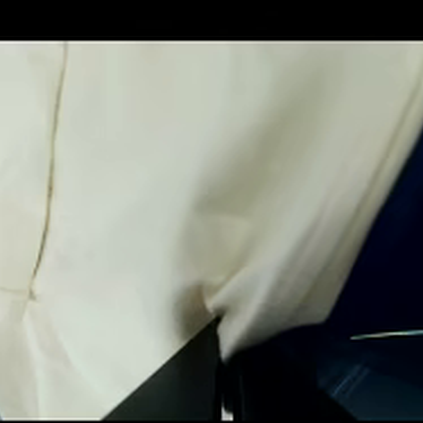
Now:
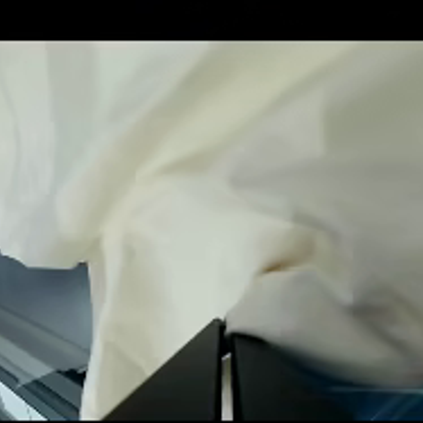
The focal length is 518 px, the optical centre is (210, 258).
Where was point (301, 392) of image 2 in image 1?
on the gripper
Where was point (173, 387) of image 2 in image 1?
on the gripper
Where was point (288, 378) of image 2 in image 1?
on the gripper
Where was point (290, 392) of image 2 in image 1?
on the gripper
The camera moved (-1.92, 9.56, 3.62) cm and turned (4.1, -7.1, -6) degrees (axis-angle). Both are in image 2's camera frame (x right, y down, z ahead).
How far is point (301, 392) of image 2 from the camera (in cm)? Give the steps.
Same point in image 1: it moves with the camera, so can't triangulate
Depth by eye ≈ 13.8 cm
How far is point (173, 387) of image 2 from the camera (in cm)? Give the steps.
Same point in image 1: it moves with the camera, so can't triangulate
Depth by eye ≈ 14.0 cm
